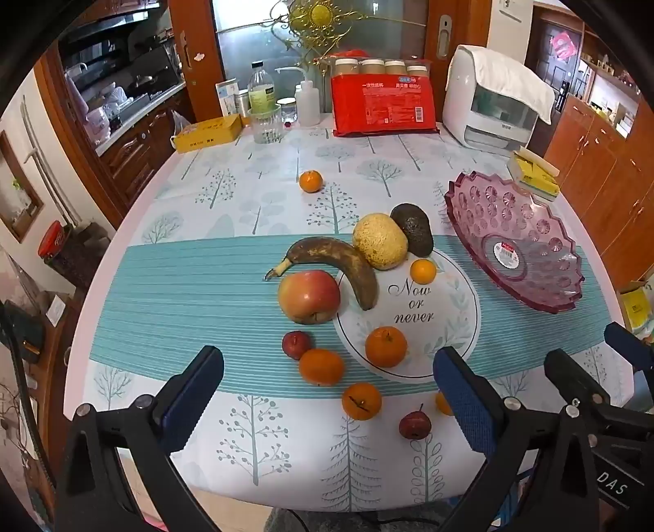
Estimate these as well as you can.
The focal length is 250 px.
[request] Quick one: the spot at pixel (368, 109) nearer the lens than the spot at pixel (500, 328)? True or false?
[reply] false
[request] Depth reading at the spot at pixel (204, 440)? Roughly is fine. Write numbers in words.
[reply] twenty-two centimetres
[request] The spot at pixel (109, 264) and the spot at pixel (174, 320): which one is nearer to the camera?
[reply] the spot at pixel (174, 320)
[request] Tell me whether the spot at pixel (420, 153) is closer to the camera than the spot at pixel (515, 256). True or false?
[reply] false
[request] How far do you reckon the spot at pixel (420, 153) is from the spot at pixel (204, 440)? Roughly is fine. Write numbers in words.
[reply] sixty-seven centimetres
[request] Distance between the spot at pixel (109, 264) and the spot at pixel (174, 320) please
Roughly is fine. Write numbers in words.
[reply] twenty-four centimetres
